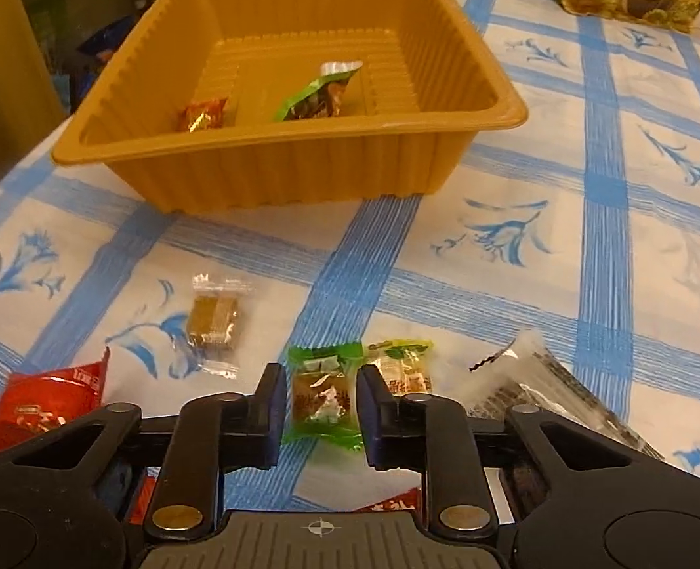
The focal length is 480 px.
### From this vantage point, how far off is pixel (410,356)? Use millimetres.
Around 187 mm.

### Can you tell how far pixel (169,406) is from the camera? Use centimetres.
Around 18.7 cm.

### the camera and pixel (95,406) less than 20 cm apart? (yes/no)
Yes.

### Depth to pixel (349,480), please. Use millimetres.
It's 169 mm away.

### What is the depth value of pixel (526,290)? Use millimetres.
The depth is 218 mm.

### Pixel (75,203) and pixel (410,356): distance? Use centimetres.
Looks like 22.1 cm.

